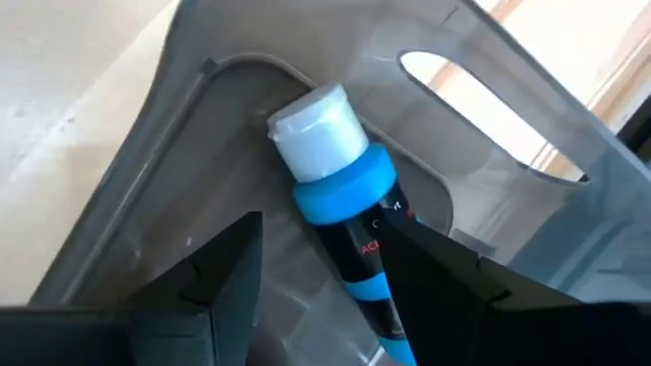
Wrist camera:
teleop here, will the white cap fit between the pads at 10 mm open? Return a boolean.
false

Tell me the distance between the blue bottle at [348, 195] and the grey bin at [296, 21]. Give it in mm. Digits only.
64

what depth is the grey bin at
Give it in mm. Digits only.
130

